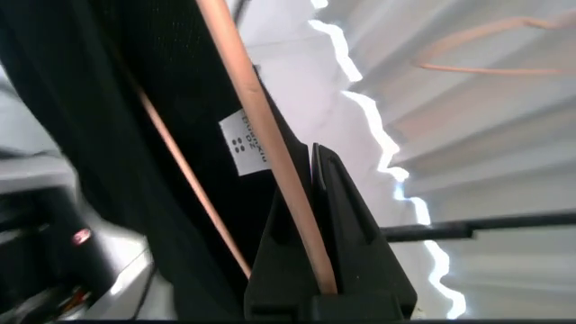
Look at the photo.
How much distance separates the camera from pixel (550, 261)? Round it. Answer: Pixel (550, 261) sits 99 centimeters from the camera.
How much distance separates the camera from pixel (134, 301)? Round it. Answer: Pixel (134, 301) sits 67 centimeters from the camera.
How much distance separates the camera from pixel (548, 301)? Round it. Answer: Pixel (548, 301) sits 100 centimeters from the camera.
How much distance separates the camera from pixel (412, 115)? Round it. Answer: Pixel (412, 115) sits 128 centimeters from the camera.
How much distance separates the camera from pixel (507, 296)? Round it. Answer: Pixel (507, 296) sits 113 centimeters from the camera.
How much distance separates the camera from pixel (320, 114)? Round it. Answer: Pixel (320, 114) sits 135 centimeters from the camera.
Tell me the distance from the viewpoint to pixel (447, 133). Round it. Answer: The estimated depth of pixel (447, 133) from the camera is 116 centimeters.
